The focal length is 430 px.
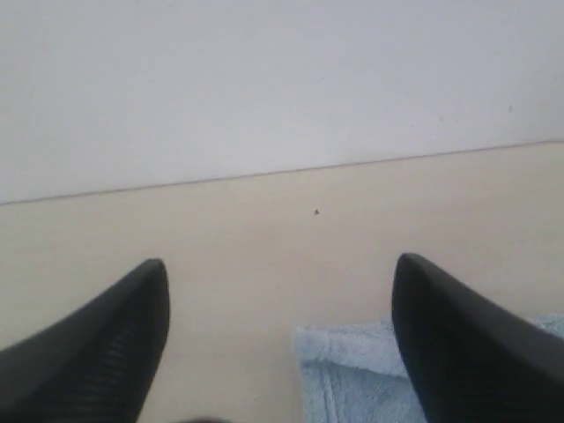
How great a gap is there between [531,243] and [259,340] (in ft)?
0.723

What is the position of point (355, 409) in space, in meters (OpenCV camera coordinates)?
(0.050, 0.144, 0.291)

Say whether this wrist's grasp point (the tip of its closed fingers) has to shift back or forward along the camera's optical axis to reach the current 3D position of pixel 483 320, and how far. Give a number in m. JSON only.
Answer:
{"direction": "back", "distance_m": 0.038}

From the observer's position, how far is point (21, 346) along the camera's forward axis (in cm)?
7.1

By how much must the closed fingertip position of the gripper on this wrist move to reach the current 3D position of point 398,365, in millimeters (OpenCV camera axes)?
(79, 87, 179)

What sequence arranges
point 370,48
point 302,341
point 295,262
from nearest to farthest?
point 370,48 → point 302,341 → point 295,262

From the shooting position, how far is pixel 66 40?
27.8cm

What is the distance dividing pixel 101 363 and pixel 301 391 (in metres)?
0.262

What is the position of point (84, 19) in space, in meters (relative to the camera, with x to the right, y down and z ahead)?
(-0.119, -0.104, 0.265)

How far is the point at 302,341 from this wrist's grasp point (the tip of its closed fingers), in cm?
21.9

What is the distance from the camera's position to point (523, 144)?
377mm

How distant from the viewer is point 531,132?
364 mm

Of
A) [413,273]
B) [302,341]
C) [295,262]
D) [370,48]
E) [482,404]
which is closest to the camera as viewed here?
[482,404]

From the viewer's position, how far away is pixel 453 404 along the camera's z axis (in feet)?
0.264

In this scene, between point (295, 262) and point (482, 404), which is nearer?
point (482, 404)

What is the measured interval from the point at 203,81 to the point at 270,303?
178 millimetres

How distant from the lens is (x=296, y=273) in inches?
14.00

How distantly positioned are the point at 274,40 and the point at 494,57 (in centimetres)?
15.0

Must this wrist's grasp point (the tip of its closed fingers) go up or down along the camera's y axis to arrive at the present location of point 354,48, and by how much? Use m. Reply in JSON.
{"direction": "up", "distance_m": 0.126}

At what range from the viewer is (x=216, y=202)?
0.409 m

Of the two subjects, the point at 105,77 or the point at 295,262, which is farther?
the point at 295,262

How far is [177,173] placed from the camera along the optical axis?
0.404 metres

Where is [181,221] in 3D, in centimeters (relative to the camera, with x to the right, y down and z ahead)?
(-9.3, 2.8, 40.5)

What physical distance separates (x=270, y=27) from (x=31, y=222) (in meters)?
0.321

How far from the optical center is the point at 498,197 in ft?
1.184

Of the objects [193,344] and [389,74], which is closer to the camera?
[389,74]

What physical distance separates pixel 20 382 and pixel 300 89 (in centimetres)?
28.1
